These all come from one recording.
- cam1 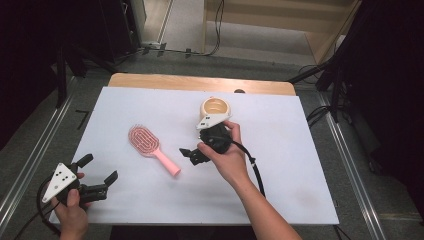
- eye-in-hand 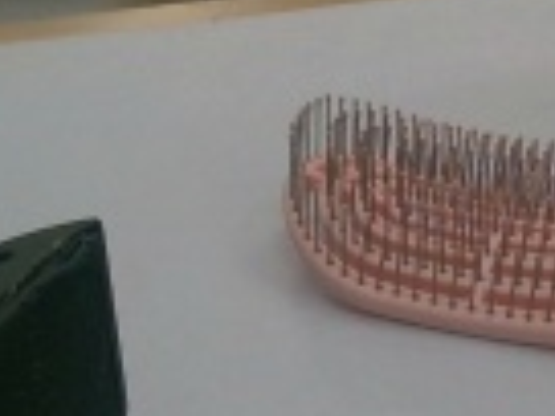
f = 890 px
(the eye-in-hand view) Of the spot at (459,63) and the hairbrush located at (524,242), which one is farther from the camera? the spot at (459,63)
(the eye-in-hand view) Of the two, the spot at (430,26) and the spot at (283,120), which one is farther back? the spot at (430,26)
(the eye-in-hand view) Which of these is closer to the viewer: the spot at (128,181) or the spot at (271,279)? the spot at (271,279)
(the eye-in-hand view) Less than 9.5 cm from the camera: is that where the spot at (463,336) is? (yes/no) no
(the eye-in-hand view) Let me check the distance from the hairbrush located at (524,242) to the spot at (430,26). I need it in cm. 23 cm
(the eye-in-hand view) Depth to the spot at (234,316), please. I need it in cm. 24 cm
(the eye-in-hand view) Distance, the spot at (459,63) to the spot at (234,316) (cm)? 20 cm
